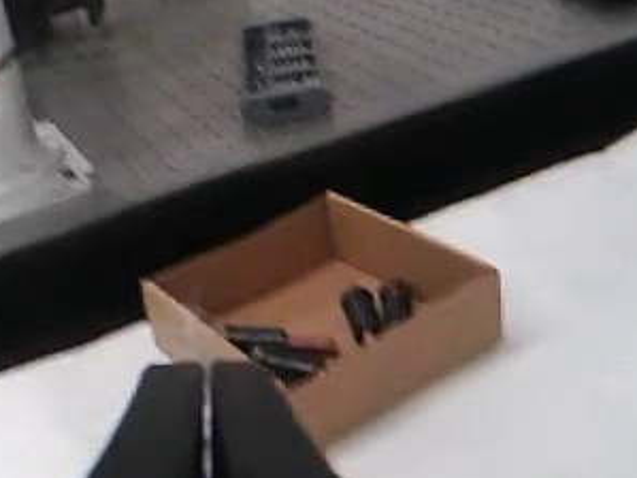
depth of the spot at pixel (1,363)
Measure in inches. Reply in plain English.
The spot at pixel (1,363) sits about 27.4 inches away.
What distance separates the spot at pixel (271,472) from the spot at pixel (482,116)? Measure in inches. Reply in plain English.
They're about 29.4 inches apart.
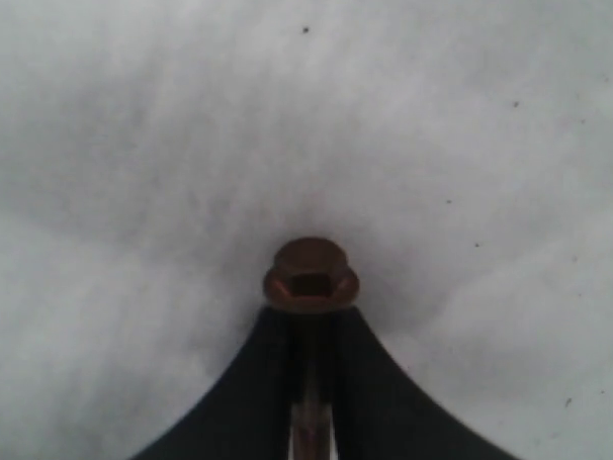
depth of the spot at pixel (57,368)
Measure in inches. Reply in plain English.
The spot at pixel (57,368) sits about 4.4 inches away.
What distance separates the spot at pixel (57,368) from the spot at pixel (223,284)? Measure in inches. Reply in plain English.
They're about 1.6 inches apart.
